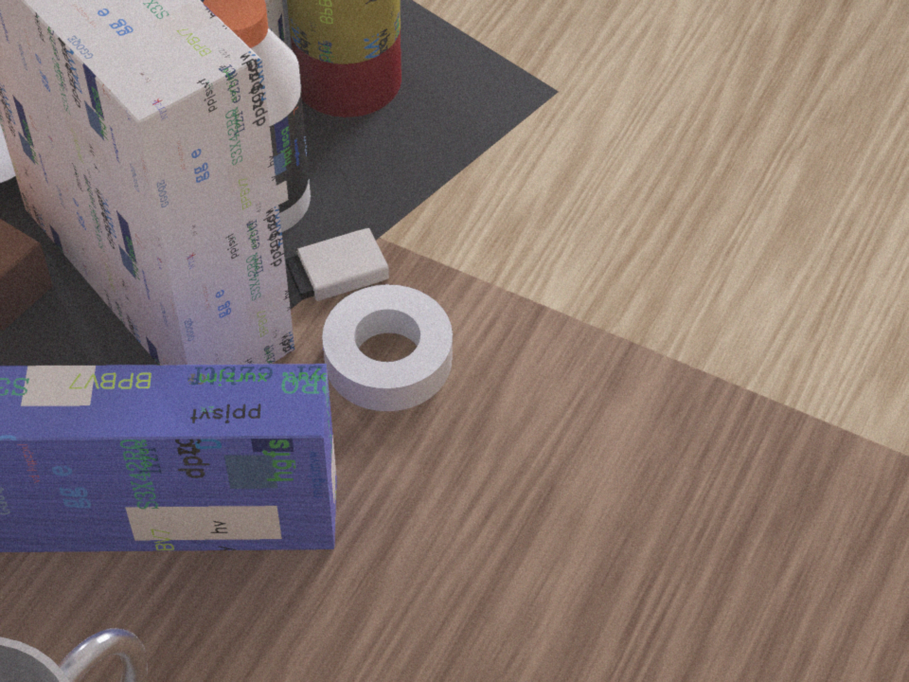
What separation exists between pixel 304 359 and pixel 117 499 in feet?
0.450

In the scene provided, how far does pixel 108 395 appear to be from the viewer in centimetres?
67.7

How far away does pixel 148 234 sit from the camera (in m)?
0.697

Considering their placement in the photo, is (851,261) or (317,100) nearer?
(317,100)

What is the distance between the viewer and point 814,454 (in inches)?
30.44

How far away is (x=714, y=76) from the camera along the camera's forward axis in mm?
1933

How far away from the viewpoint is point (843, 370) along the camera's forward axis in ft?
5.500

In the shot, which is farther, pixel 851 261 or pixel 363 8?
pixel 851 261

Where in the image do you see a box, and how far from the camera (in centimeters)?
(151, 169), 65.2 centimeters

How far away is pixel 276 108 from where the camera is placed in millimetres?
784

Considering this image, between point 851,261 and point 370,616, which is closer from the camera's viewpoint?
point 370,616

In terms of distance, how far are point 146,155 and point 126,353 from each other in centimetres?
18.3

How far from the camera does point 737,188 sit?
1.827 metres

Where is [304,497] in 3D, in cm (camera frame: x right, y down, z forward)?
(-6.4, 6.7, 70.3)

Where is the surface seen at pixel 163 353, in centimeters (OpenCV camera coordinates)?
(-13.9, 0.6, 78.1)

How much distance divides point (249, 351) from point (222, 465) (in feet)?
0.361

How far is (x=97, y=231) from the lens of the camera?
2.505ft

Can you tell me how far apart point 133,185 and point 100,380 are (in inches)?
3.23
